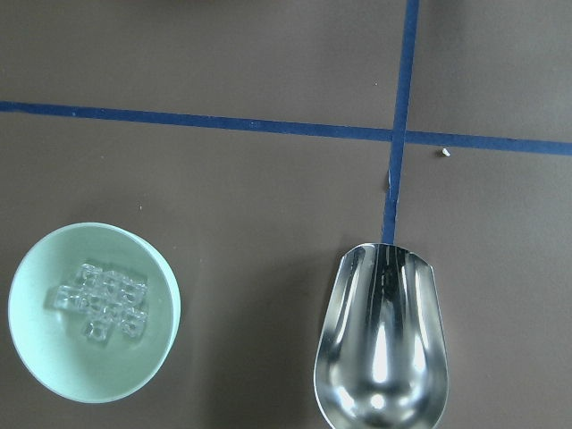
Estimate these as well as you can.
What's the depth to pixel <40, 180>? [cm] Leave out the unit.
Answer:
37.7
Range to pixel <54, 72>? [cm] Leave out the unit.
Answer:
37.6
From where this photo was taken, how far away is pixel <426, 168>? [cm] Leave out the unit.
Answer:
33.6
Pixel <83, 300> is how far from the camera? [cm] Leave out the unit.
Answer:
36.0
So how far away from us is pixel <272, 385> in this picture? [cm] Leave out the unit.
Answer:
35.0
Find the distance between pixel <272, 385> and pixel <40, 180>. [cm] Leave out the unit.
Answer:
27.7
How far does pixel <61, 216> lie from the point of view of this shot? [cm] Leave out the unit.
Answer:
37.5
